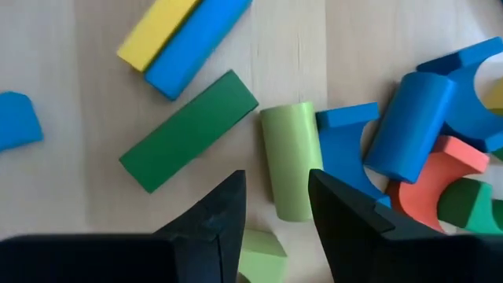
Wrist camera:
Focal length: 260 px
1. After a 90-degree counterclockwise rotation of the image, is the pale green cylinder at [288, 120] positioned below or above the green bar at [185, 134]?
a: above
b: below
a: above
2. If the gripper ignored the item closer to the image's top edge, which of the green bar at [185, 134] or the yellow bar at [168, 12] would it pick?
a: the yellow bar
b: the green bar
b: the green bar
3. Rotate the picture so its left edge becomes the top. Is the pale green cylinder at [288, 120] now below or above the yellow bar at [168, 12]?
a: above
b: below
b: below
